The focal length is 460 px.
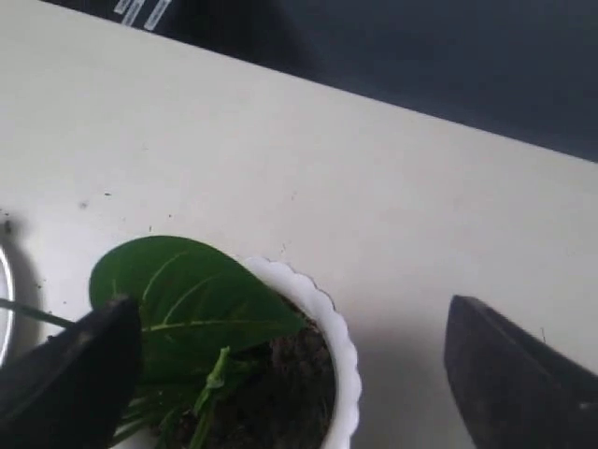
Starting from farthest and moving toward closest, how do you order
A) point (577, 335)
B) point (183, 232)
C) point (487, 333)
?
point (183, 232) → point (577, 335) → point (487, 333)

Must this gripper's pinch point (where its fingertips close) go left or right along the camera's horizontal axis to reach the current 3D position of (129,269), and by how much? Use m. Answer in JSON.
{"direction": "left", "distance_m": 0.064}

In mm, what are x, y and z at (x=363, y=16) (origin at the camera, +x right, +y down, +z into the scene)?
(103, -294, 722)

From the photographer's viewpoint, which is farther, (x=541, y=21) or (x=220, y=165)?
(x=541, y=21)

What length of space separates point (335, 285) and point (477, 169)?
13.2cm

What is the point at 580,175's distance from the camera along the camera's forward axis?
1.051 feet

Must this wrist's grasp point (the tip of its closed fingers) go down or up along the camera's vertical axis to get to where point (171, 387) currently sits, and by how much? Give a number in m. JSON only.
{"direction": "down", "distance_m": 0.045}

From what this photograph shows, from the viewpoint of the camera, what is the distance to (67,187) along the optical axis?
1.244 feet

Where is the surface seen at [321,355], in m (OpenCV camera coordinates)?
(0.013, 0.079, 0.241)

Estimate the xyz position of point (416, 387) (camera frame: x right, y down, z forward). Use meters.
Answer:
(0.073, 0.112, 0.286)

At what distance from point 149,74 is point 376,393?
1.045 feet

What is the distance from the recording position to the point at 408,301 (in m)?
0.306

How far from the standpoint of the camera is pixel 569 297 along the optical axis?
0.292 m

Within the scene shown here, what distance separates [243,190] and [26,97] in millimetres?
232

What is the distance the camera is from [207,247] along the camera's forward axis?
20.4cm

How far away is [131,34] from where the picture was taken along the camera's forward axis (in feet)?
1.415

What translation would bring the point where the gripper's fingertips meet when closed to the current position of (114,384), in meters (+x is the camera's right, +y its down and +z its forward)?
(-0.040, 0.007, -0.018)

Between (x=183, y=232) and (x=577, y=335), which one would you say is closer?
(x=577, y=335)

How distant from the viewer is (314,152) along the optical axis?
0.358 m

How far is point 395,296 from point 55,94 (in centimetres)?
34.4

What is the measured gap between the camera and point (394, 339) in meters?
0.298

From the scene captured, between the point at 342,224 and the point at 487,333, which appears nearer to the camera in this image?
the point at 487,333

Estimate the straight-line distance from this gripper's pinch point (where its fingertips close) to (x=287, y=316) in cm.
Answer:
11.5

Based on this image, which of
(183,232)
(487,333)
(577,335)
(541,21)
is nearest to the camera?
(487,333)

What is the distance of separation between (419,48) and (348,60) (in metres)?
0.149

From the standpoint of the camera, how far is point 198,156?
1.219 feet

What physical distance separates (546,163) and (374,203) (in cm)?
12.3
